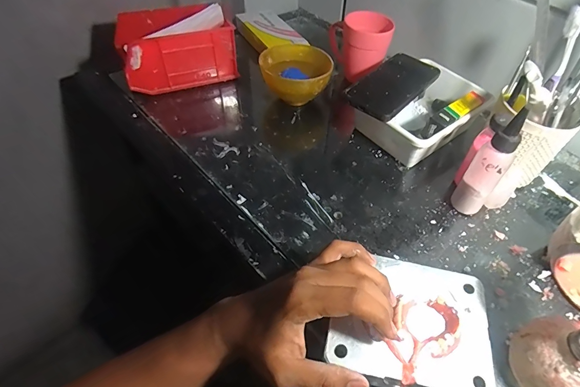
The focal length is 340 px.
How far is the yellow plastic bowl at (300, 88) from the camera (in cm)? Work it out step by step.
Endpoints: (259, 67), (333, 67)
Real span: about 11.9 cm
Span in the image = 333 - 259 = 74 px
Distance from the camera = focal length * real span / span in the image = 340 * 11.9 / 74 = 54.7 cm
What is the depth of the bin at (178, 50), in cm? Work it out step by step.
Endpoints: (115, 48), (236, 48)
Real span: about 19.0 cm
Span in the image = 236 - 115 = 121 px
Distance from the camera = focal length * real span / span in the image = 340 * 19.0 / 121 = 53.4 cm
